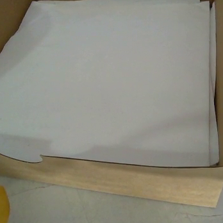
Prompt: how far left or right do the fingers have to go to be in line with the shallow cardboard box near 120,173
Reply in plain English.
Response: For the fingers to line up with the shallow cardboard box near 120,173, the hand should shift 6 mm to the left.

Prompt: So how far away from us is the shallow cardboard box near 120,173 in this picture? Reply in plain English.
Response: The depth of the shallow cardboard box near 120,173 is 127 mm.

